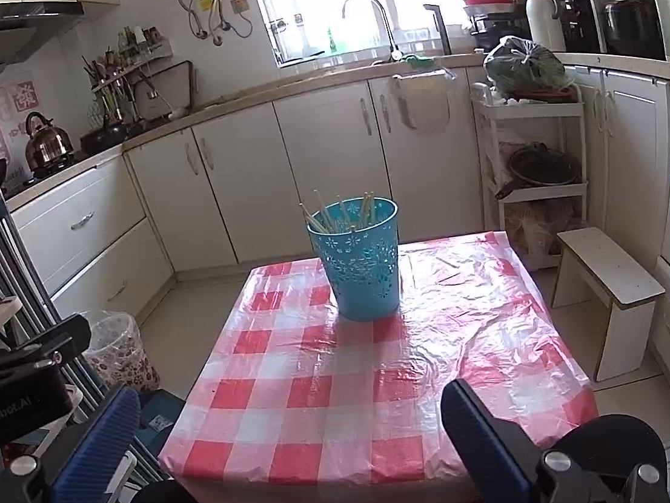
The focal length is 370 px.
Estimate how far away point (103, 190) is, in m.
1.41
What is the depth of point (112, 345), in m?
1.05
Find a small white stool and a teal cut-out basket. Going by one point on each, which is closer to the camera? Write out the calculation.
Small white stool: pixel (595, 263), depth ≈ 73.4 cm
Teal cut-out basket: pixel (359, 260), depth ≈ 50.5 cm
Compare the depths: 50.5 < 73.4
Closer to the camera: teal cut-out basket
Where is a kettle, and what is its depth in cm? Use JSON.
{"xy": [49, 145], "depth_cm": 135.0}
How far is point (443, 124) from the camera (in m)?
1.11
